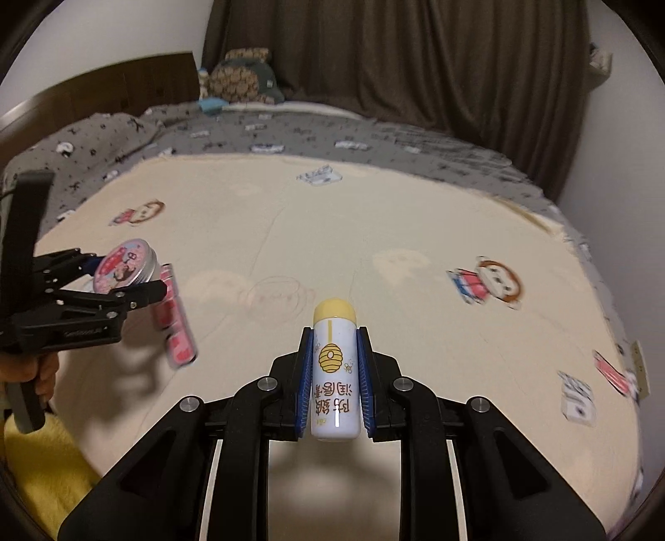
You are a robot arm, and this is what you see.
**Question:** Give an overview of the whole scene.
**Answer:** A black gripper in the foreground holds a small white tube with a yellow cap above a cream sheet with cartoon prints. On the left, a hand is holding another black gripper with a round pink container, and a pink item lies on the sheet nearby. Behind them are grey patterned bedding, a dark headboard and a brown curtain.

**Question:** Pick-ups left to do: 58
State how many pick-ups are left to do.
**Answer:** There are 58 pick-ups left to do.

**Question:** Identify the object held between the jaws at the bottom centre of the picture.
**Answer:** It is a small white tube with a yellow cap and a yellow beehive-like design on its label.

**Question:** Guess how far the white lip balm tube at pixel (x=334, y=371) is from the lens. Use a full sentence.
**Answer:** From the lens, the white lip balm tube at pixel (x=334, y=371) is about 3.6 inches away.

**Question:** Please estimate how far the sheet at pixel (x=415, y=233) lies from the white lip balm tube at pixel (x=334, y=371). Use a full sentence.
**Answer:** The real-world distance between the sheet at pixel (x=415, y=233) and the white lip balm tube at pixel (x=334, y=371) is approximately 11.7 inches.

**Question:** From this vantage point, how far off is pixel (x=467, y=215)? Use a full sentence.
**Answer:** In camera coordinates, pixel (x=467, y=215) has a depth of 15.9 inches.

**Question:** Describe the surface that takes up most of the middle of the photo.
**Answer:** It is a cream-coloured sheet printed with small cartoon figures, spread on what looks like a bed.

